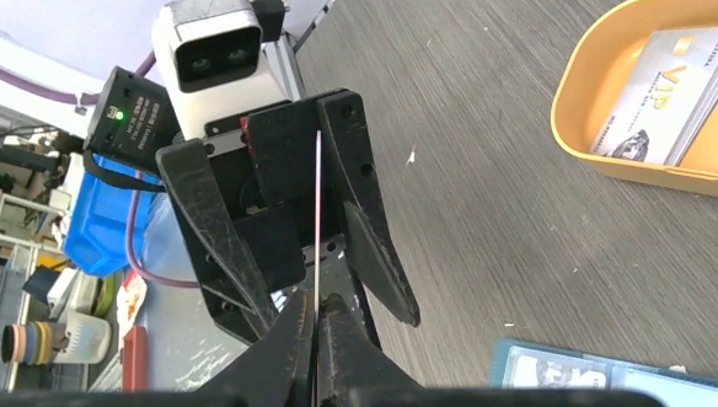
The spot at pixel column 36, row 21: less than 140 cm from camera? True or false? true
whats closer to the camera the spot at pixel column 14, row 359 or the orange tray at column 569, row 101 orange tray at column 569, row 101
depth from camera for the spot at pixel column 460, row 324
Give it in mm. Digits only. 398
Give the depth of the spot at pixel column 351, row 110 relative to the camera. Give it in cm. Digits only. 27.6
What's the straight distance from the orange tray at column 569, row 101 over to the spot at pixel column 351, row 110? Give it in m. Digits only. 0.157
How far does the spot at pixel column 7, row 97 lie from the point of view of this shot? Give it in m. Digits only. 0.364
